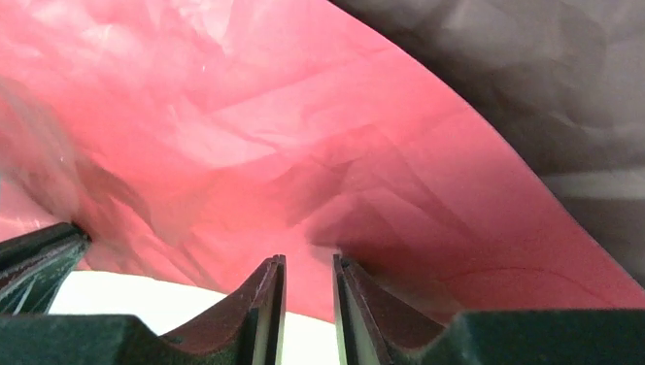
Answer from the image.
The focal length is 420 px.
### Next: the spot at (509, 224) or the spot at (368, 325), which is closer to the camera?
The spot at (368, 325).

